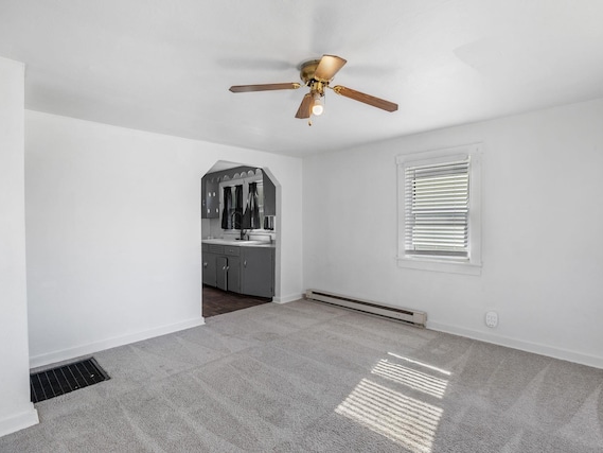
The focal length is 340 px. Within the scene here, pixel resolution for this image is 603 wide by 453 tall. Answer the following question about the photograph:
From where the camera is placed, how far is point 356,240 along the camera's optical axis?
4758 millimetres

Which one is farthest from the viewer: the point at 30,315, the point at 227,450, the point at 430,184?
the point at 430,184

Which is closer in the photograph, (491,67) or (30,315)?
(491,67)

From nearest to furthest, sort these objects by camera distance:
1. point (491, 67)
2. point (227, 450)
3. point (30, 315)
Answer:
point (227, 450) < point (491, 67) < point (30, 315)

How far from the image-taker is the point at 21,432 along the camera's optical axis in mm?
2072

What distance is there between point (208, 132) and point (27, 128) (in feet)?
5.31

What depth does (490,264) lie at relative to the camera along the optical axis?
355cm

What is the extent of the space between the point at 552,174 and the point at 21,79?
426 cm

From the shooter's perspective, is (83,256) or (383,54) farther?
(83,256)

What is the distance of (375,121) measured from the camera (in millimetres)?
3455

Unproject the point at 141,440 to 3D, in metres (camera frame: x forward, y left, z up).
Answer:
(2.00, 0.94, -1.26)

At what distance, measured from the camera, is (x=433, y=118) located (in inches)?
134

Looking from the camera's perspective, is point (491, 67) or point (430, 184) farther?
point (430, 184)

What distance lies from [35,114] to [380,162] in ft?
12.2

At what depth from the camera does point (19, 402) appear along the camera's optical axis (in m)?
2.13

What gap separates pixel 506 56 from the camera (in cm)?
213

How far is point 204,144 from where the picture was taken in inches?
168

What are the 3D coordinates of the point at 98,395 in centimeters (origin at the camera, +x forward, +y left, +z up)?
(251, 151, -125)

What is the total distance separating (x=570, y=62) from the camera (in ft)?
7.25

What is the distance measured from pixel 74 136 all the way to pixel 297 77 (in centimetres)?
232

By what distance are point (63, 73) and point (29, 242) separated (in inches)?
62.5

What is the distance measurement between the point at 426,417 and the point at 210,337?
2.34 m

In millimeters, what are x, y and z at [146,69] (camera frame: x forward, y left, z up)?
(2267, 1037, 1051)
